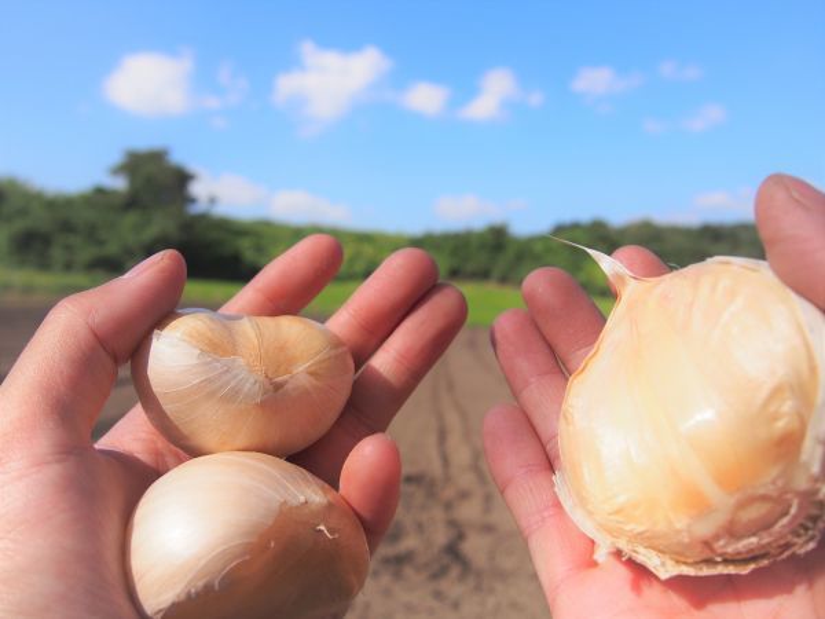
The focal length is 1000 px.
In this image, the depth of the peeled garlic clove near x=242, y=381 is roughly 241 millimetres.
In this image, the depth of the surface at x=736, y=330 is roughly 207 millimetres.
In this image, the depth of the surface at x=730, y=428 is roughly 201 millimetres.
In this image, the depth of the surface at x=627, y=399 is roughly 216 millimetres.
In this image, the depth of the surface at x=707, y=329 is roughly 211 millimetres.
